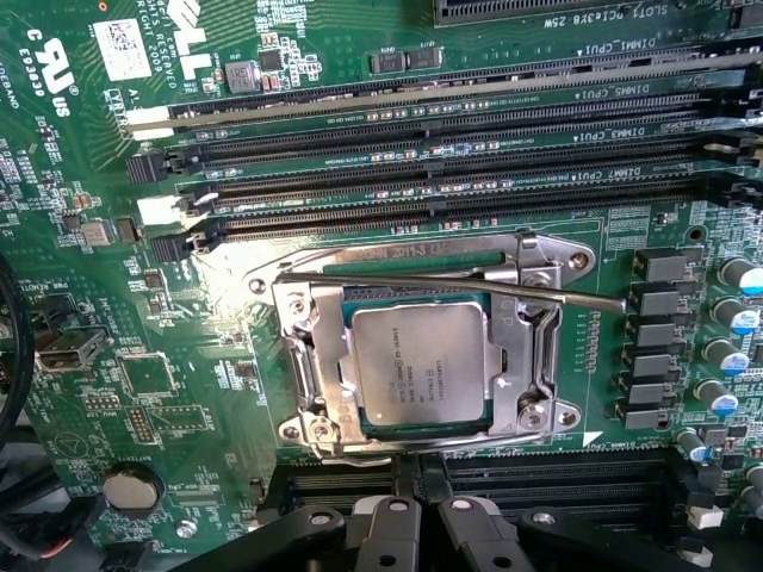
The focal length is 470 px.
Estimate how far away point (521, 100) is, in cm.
11.8
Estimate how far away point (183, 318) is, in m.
0.150
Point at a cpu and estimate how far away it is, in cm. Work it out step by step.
Location: (417, 364)
Endpoints: (356, 367), (485, 361)
Apparent span = sqrt((485 - 356)^2 + (367 - 361)^2) = 129 px
Real span ≈ 3.9 cm
Depth = focal length * real span / apparent span = 470 * 3.9 / 129 = 14.2 cm
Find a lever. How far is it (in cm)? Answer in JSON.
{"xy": [479, 285], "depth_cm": 13.4}
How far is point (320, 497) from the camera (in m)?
0.174
